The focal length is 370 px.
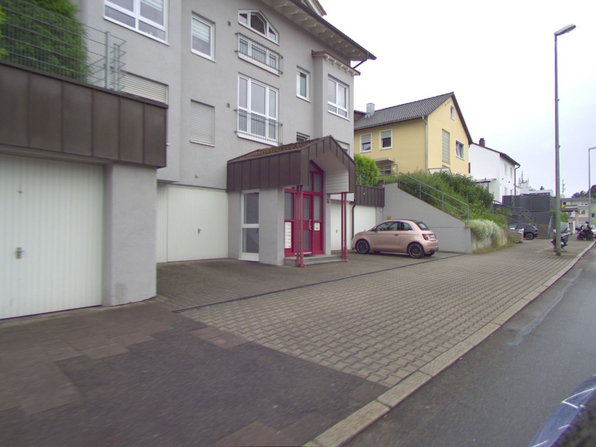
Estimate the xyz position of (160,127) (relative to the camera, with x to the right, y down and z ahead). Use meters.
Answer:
(-2.47, -1.66, 6.47)

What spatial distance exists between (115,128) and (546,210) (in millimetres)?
49203

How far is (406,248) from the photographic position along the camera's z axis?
1525cm

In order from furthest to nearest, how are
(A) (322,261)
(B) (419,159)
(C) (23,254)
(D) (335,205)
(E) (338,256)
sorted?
(B) (419,159) > (D) (335,205) > (E) (338,256) > (A) (322,261) > (C) (23,254)

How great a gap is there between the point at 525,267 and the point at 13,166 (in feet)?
45.6

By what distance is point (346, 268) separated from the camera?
11.2 metres

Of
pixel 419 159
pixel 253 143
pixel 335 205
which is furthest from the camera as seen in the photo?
pixel 419 159

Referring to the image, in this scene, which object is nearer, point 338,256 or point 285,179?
point 285,179

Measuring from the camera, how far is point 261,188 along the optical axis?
1188cm

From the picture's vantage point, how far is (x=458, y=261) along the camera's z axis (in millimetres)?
13472

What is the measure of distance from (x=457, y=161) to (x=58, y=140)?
32.1 m

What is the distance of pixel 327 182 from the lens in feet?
43.9

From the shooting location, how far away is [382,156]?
96.3 ft

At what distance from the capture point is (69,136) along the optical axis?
535cm

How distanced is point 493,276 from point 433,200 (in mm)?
10050

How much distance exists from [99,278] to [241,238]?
6.62 meters

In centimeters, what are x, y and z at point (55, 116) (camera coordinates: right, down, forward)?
(-356, -151, 521)

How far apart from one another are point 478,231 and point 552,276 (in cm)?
829

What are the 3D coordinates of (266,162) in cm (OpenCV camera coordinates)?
(-101, -186, 1163)

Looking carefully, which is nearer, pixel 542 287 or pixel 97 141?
pixel 97 141

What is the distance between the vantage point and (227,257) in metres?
12.8

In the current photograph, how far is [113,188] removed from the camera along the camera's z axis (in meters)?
6.01

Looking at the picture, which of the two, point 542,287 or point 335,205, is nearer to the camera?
point 542,287
